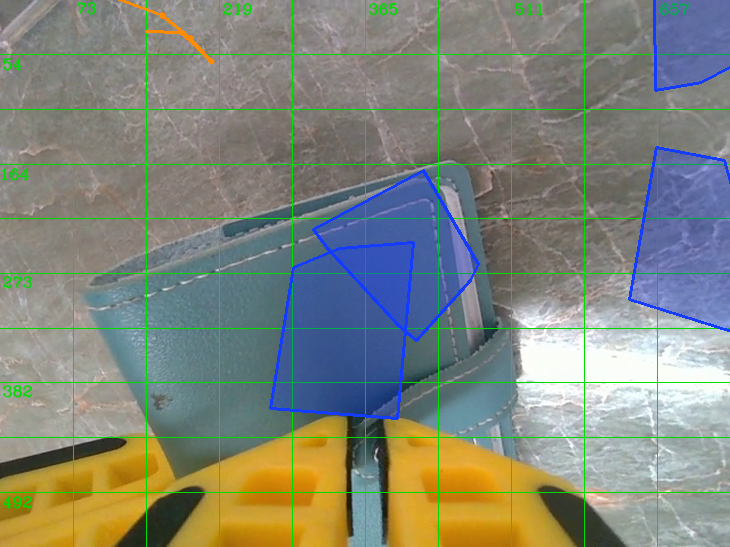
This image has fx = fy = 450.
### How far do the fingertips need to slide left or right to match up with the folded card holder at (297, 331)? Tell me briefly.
Roughly 1.5 centimetres left.

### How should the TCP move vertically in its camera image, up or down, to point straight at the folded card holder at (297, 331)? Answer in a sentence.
That's a move up.

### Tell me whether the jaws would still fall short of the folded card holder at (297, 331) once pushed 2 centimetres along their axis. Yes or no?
No

